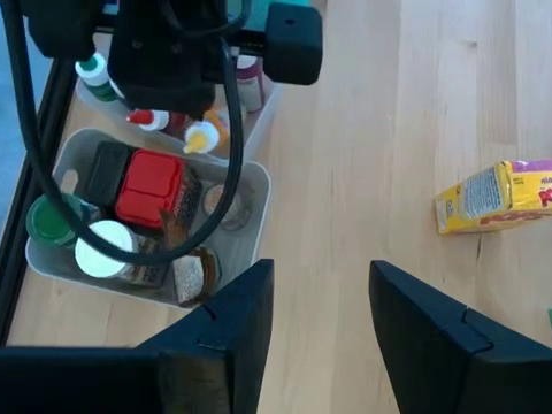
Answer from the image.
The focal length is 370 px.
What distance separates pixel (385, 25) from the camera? Maybe 45.8 centimeters.
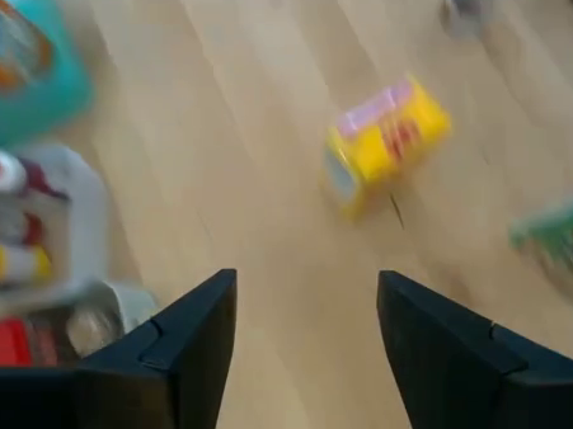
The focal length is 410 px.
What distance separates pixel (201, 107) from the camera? Maybe 40.4 centimeters.
